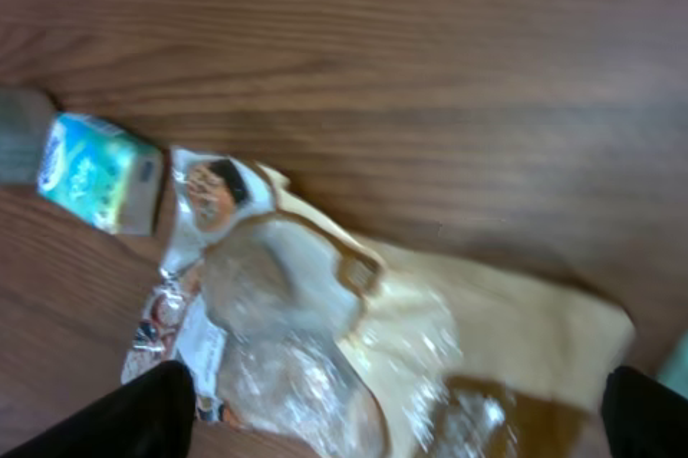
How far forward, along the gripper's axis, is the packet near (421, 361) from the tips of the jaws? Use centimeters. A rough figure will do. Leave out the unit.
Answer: 8
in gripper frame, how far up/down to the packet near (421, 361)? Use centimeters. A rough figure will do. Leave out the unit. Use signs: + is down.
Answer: 6
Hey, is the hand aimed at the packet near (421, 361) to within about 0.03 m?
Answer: No
